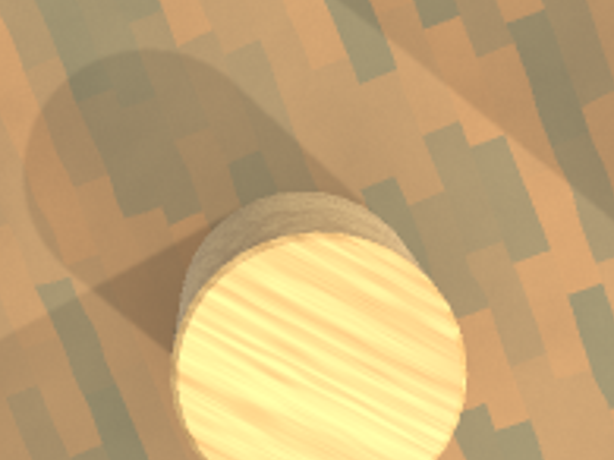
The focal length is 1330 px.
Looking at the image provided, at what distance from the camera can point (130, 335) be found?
13.56 inches

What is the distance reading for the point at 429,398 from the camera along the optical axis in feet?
0.932

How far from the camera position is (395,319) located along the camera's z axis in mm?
281

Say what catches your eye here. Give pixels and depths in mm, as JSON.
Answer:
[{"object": "cylinder", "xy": [313, 357], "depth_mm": 281}]

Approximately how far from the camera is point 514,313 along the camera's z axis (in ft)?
1.146
